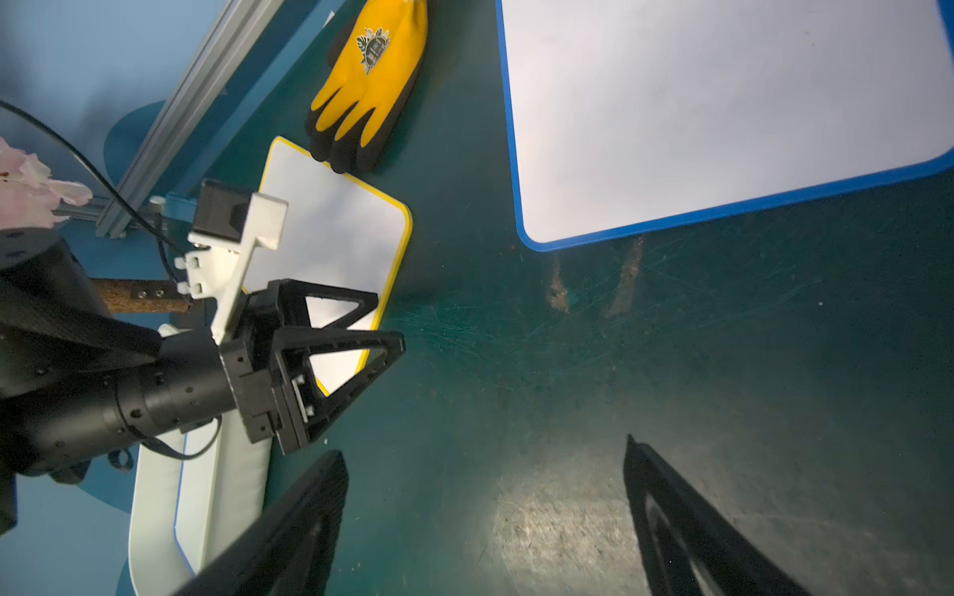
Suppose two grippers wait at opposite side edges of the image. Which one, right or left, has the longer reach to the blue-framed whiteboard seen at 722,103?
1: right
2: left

2

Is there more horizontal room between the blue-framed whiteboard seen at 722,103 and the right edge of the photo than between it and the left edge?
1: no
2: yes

1

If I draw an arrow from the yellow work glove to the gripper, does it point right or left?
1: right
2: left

1

